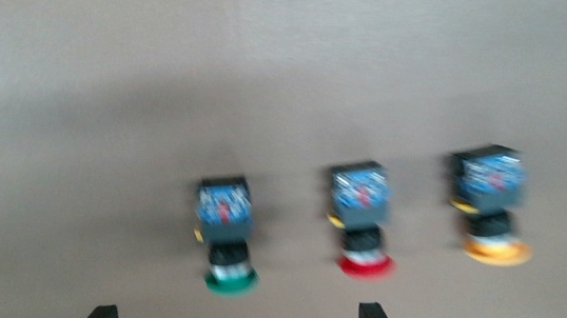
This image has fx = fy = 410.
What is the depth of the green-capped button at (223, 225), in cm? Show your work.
True size ≈ 8.2 cm
Edge pixels: (219, 177), (229, 296)
Size in pixels = √((229 − 219)² + (296 − 177)²) = 119 px
Distance from the camera = focal length × true size ÷ size in pixels = 410 × 8.2 ÷ 119 = 28.3 cm
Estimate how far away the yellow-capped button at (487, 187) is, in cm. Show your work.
True size ≈ 8.2 cm
Edge pixels: (483, 145), (495, 264)
Size in pixels = √((495 − 483)² + (264 − 145)²) = 120 px
Distance from the camera = focal length × true size ÷ size in pixels = 410 × 8.2 ÷ 120 = 28.0 cm
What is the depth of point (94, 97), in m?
0.277
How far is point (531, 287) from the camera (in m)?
0.318
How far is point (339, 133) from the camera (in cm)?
28.4
